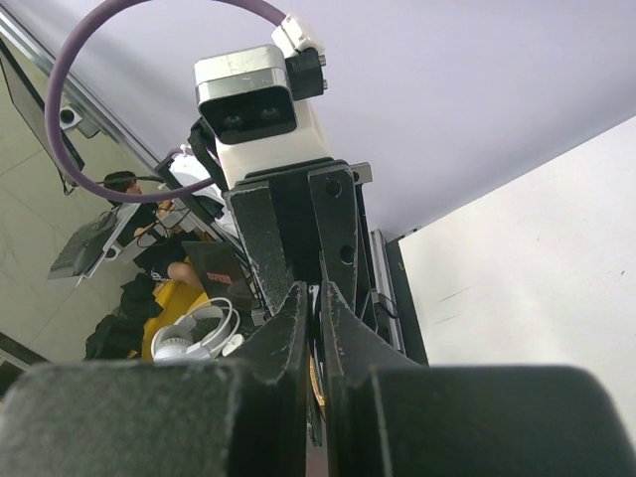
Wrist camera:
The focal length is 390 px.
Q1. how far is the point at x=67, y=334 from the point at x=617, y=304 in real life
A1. 269.7 cm

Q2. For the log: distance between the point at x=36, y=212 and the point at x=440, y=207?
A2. 259.6 cm

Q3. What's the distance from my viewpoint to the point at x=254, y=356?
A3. 7.9 cm

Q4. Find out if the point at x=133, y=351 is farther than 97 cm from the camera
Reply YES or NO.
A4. YES

